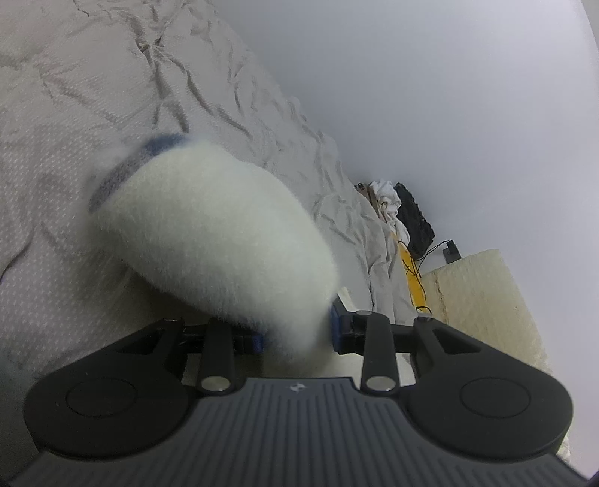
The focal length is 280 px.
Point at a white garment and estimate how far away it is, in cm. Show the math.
Pixel: (388, 198)
Edge pixels: (379, 180), (408, 244)
Size in the image = √((408 − 379)² + (244 − 180)²) = 70 px
Physical size ≈ 37.0 cm
Distance from the camera = focal length × physical size / size in the image = 280 × 37.0 / 70 = 148.0 cm
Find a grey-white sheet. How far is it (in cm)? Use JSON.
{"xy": [94, 75], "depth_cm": 20.6}
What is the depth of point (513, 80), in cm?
96.5
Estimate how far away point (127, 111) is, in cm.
24.1
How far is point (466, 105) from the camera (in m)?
1.13
